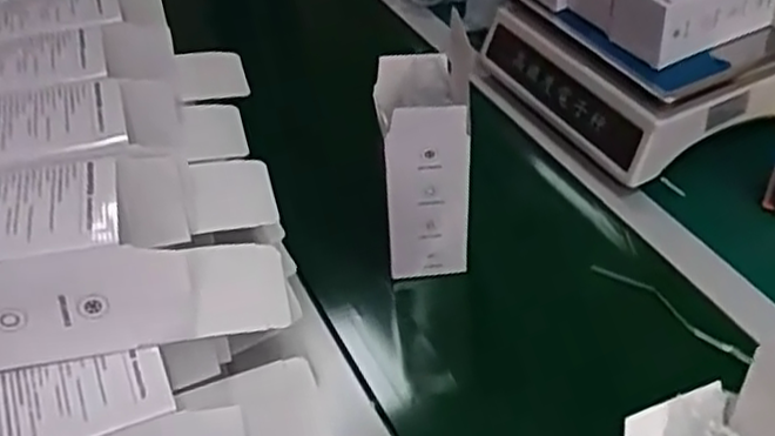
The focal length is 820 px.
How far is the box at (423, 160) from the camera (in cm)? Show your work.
Endpoints: (453, 7), (445, 276)
Real span ≈ 24.0 cm
Apparent span = sqrt((453 - 445)^2 + (276 - 7)^2) = 269 px
Depth = focal length * real span / apparent span = 820 * 24.0 / 269 = 73.2 cm
